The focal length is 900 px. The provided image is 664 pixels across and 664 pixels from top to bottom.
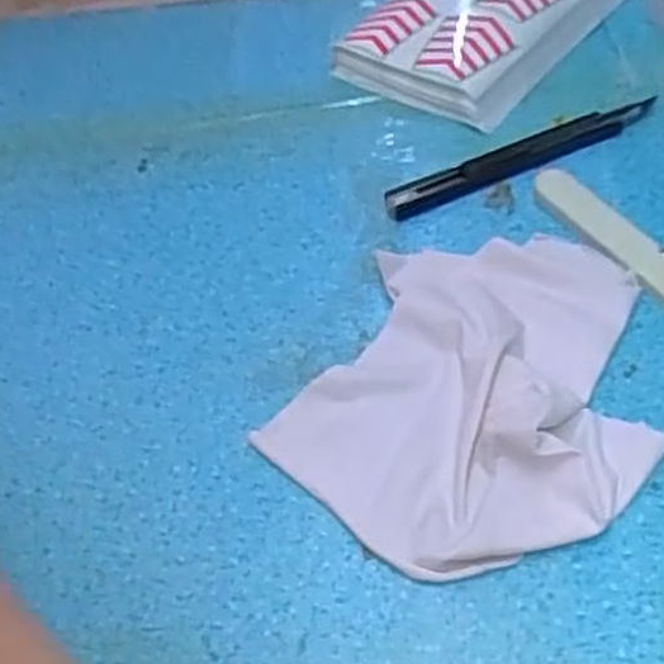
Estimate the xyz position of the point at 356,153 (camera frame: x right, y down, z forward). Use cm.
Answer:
(1.3, -8.7, 45.2)

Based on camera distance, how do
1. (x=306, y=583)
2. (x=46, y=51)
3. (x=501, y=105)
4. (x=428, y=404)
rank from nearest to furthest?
(x=306, y=583), (x=428, y=404), (x=501, y=105), (x=46, y=51)

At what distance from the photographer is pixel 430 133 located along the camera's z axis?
45.3 cm

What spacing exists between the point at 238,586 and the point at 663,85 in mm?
324

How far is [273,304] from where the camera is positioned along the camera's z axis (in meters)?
0.400

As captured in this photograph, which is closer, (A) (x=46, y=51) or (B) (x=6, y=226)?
(B) (x=6, y=226)

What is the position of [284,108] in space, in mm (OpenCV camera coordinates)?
(-24, -116, 485)

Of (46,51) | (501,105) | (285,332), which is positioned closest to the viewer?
(285,332)

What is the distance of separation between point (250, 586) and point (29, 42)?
37.7cm

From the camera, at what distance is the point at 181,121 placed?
0.484 metres

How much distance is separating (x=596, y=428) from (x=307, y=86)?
10.17 inches

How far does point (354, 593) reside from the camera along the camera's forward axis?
0.311m

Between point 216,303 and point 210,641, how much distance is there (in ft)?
0.504

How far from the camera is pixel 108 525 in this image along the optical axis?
0.341 m

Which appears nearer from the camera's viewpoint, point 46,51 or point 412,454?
point 412,454

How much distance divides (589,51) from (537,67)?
34 millimetres

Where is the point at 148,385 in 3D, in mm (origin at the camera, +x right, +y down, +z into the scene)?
(-75, 23, 380)

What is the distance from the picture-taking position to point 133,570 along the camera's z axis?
32.8 cm

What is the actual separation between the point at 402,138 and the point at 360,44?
0.205 feet

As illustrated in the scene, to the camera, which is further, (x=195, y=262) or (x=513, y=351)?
(x=195, y=262)

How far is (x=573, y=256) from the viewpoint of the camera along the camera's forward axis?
15.33 inches

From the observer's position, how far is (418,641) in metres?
0.296

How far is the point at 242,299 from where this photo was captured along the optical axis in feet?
1.324
